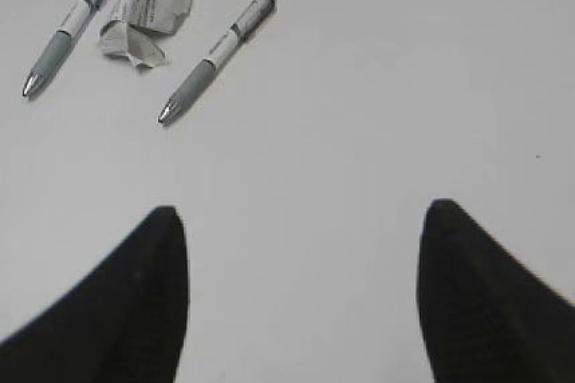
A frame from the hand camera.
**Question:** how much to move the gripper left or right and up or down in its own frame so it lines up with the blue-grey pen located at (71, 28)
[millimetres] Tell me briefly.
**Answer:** It's 156 mm left and 59 mm down.

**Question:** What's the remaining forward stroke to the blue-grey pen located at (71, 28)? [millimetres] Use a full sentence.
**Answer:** For the fingertips to be even with the blue-grey pen located at (71, 28), the arm must advance 343 mm.

